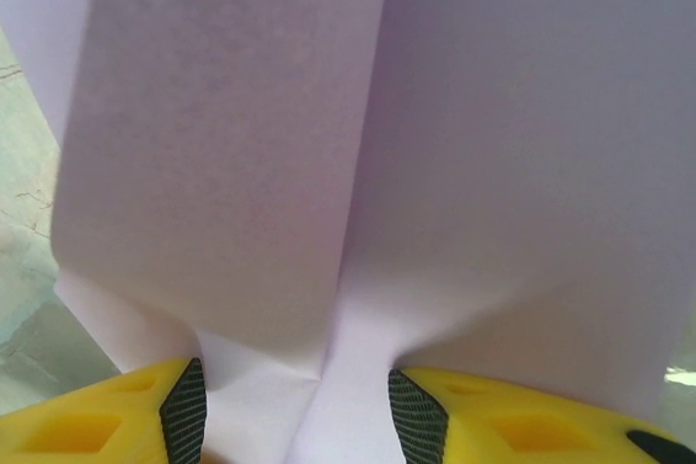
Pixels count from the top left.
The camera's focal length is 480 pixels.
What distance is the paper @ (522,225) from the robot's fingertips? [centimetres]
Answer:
5.2 cm
